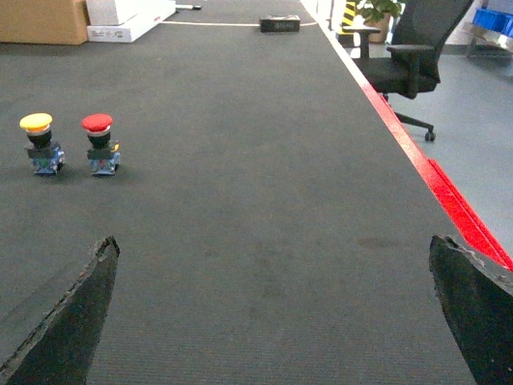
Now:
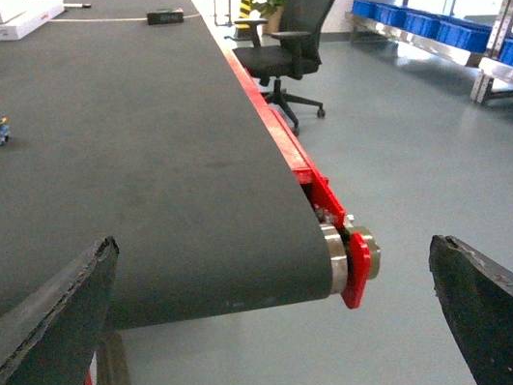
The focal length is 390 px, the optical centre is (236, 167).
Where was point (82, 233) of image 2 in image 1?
[205, 334]
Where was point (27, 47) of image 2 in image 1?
[140, 52]
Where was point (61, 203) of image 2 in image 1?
[177, 276]
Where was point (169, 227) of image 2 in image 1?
[322, 346]
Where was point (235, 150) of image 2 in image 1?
[392, 220]
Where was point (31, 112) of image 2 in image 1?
[142, 133]
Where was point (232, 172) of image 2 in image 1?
[395, 257]
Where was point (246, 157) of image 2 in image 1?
[410, 233]
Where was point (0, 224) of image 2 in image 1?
hidden
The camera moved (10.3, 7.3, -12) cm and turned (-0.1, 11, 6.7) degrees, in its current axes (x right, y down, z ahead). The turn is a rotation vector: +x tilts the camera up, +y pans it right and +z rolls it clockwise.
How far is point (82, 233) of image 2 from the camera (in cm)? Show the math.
In image 1: (205, 334)
Lens distortion: small
Without the rotation = (205, 334) rotated by (0.1, -11, -6.7) degrees = (148, 345)
Shift in y = 345 − 233 = 112 px
Pixels from centre = 345 − 167 = 178 px
Depth = (focal length × move down − pixels from centre × move ahead) / shift = (390 × 7.3 − 178 × (-12)) / 112 = (2847 − (-2136)) / 112 = 4983 / 112 = 44.5 cm
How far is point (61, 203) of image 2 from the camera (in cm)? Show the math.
In image 1: (177, 276)
Lens distortion: small
Without the rotation = (177, 276) rotated by (0.1, -11, -6.7) degrees = (111, 291)
Shift in y = 291 − 203 = 88 px
Pixels from centre = 291 − 167 = 124 px
Depth = (focal length × move down − pixels from centre × move ahead) / shift = (390 × 7.3 − 124 × (-12)) / 88 = (2847 − (-1488)) / 88 = 4335 / 88 = 49.3 cm
